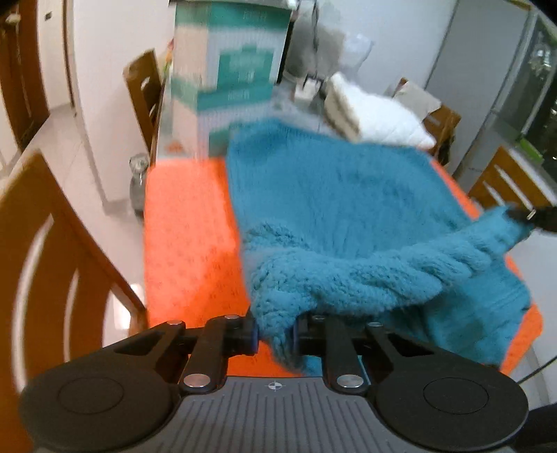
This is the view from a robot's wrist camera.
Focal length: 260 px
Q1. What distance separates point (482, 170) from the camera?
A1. 41 inches

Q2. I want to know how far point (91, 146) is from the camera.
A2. 38 inches

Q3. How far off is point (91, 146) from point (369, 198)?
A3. 48 inches

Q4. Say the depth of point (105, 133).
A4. 37 inches

